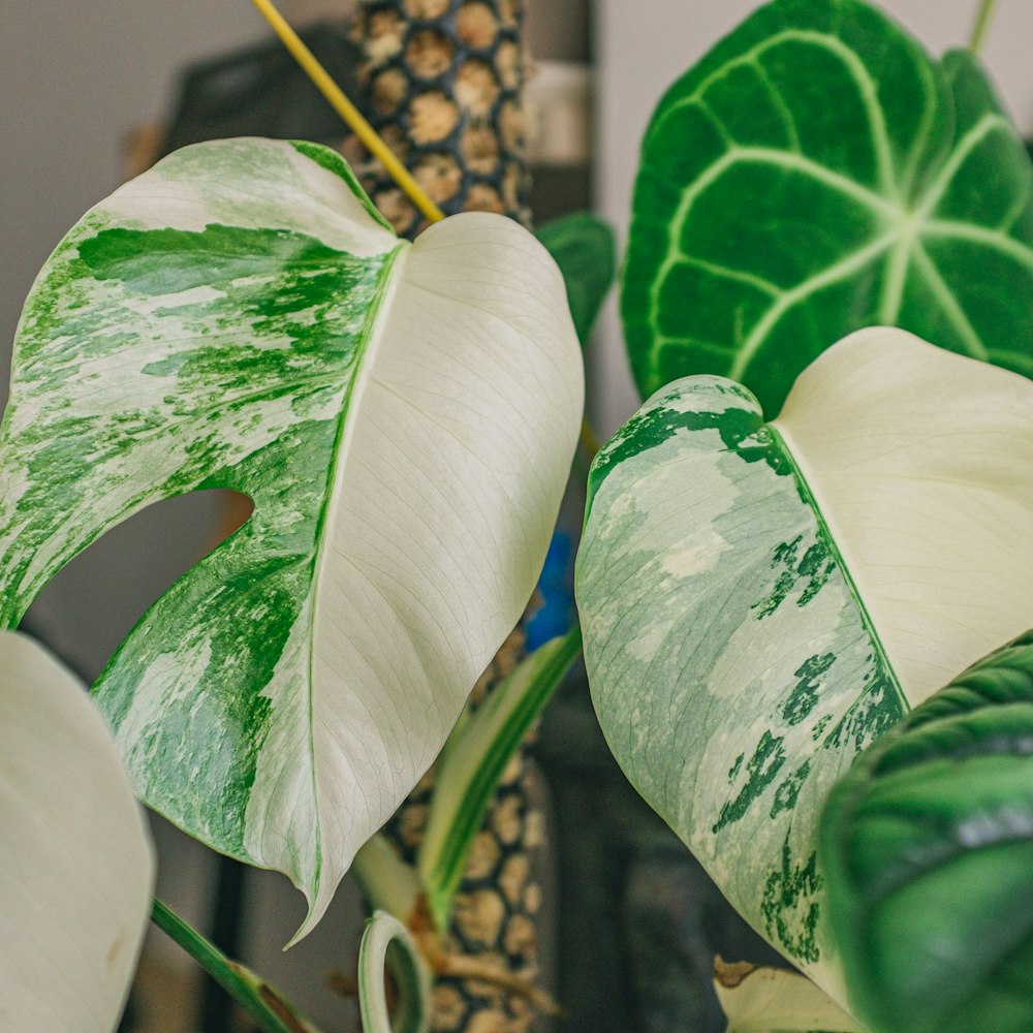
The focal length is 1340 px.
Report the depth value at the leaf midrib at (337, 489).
0.311 meters
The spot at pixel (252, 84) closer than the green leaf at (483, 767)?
no
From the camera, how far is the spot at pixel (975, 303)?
0.401 meters
